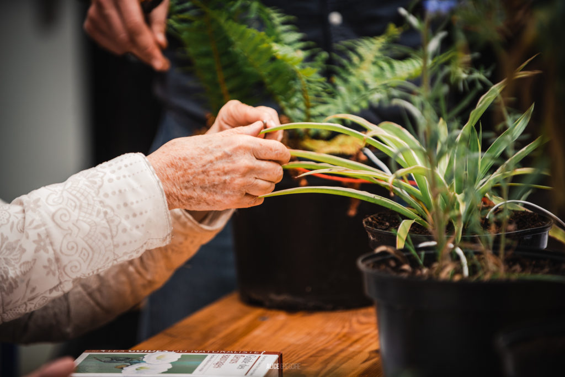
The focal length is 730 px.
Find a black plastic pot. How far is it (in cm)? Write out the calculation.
Location: (517, 235)
Endpoints: (369, 237), (547, 235)
Apparent size = √((547 − 369)² + (237 − 235)²) = 178 px
True size ≈ 13.2 cm
Distance = focal length × true size ÷ apparent size = 730 × 13.2 ÷ 178 = 54.1 cm
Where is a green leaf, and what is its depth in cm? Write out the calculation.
Location: (352, 195)
Endpoints: (261, 195), (425, 222)
Apparent size = √((425 − 261)² + (222 − 195)²) = 166 px
True size ≈ 13.0 cm
Distance = focal length × true size ÷ apparent size = 730 × 13.0 ÷ 166 = 57.2 cm
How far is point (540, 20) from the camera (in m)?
0.41
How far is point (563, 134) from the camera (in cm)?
41.3
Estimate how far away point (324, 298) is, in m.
0.75
